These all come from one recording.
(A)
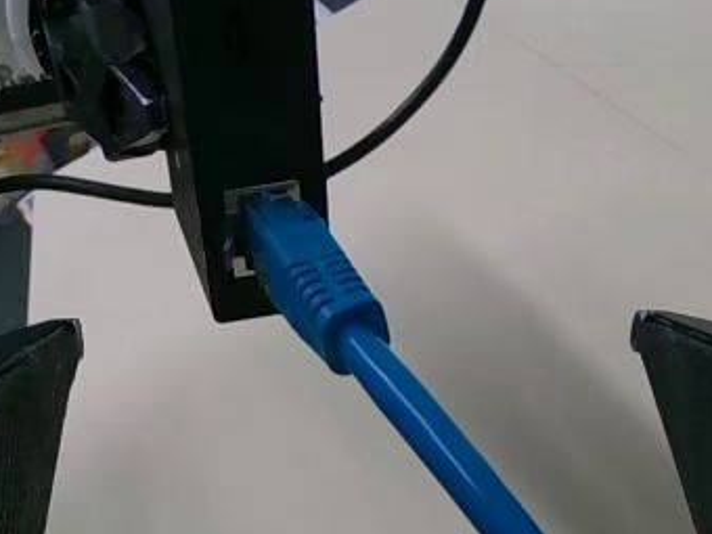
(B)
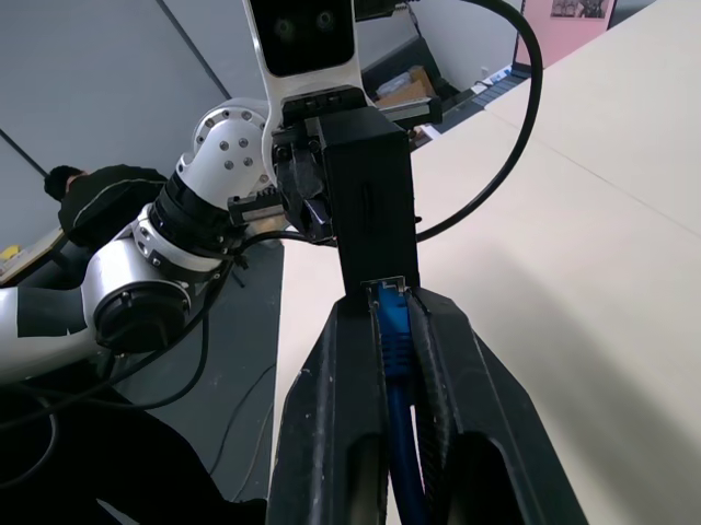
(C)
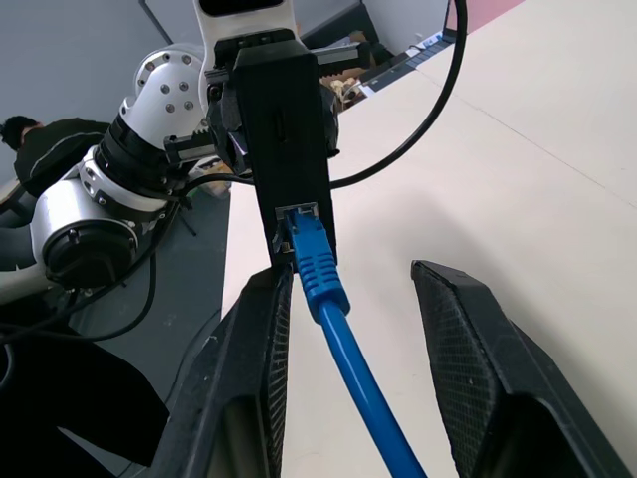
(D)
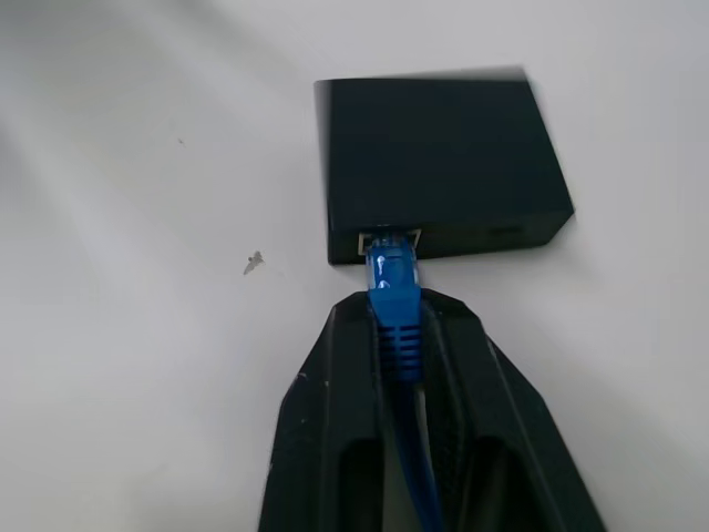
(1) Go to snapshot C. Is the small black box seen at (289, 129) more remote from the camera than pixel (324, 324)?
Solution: yes
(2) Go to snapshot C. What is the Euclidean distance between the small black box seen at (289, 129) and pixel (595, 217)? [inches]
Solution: 11.7 inches
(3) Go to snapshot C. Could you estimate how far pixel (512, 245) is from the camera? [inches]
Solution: 12.9 inches
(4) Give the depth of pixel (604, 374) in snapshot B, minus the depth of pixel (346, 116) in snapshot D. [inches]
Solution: 6.9 inches
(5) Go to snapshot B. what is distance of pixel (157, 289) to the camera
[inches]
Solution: 11.7 inches
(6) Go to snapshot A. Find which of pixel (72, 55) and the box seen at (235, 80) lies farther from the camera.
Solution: pixel (72, 55)
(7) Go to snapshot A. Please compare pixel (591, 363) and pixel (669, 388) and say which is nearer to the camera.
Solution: pixel (669, 388)
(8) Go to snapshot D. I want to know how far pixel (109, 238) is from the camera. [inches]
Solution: 4.6 inches
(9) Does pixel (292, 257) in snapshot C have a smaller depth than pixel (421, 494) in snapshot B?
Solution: no
